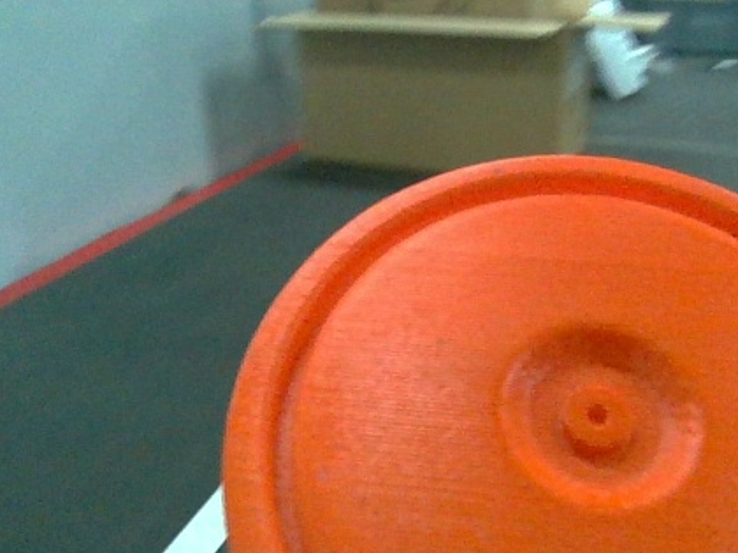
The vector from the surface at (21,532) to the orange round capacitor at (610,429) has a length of 19.8 in.
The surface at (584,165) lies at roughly 3.0 in from the camera.
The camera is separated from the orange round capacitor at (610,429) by 2.7 in.
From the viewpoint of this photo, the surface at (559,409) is 2.9 in away.
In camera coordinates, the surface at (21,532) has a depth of 19.0 in.
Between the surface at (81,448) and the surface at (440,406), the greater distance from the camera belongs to the surface at (81,448).
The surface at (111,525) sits 18.9 in from the camera.
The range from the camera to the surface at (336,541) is 2.7 in.
